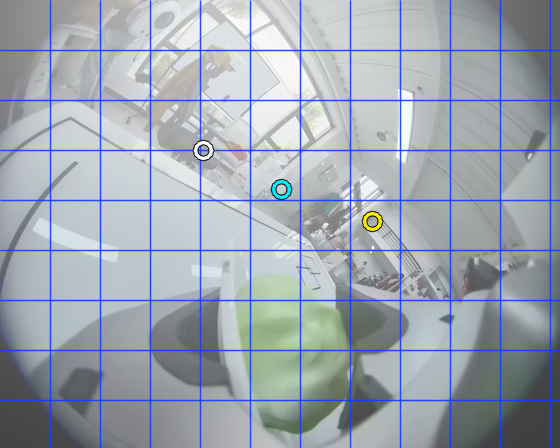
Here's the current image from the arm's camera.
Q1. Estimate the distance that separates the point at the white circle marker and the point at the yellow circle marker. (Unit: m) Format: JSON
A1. {"answer_m": 6.66}

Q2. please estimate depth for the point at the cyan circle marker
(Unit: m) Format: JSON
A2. {"answer_m": 2.96}

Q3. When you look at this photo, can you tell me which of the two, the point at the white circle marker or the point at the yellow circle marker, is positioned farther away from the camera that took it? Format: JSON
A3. {"answer": "point at the yellow circle marker"}

